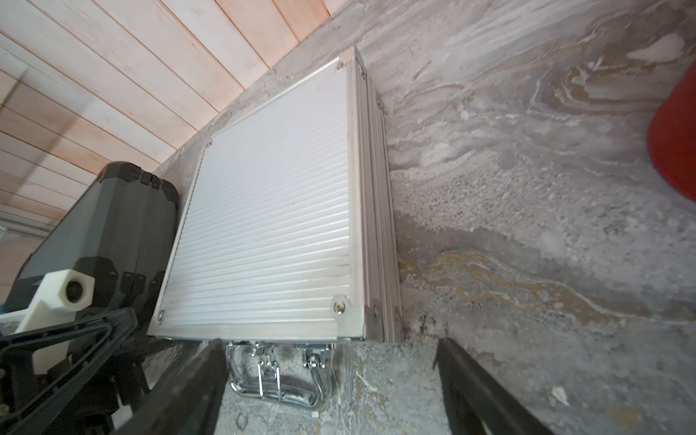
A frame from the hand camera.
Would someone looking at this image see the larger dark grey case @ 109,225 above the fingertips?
Yes.
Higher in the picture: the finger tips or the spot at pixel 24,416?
The finger tips are higher in the picture.
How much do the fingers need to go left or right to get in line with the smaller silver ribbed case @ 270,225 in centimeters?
The lateral offset of the smaller silver ribbed case @ 270,225 from the gripper fingertips is 4.9 cm left.
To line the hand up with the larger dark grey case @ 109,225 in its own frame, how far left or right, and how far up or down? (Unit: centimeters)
To center the larger dark grey case @ 109,225 on the tool axis, the gripper moves 28.4 cm left and 6.0 cm down.
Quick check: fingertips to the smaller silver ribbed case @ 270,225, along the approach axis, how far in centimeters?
Projected onto the approach axis, the distance from the fingertips to the smaller silver ribbed case @ 270,225 comes to 9.7 cm.
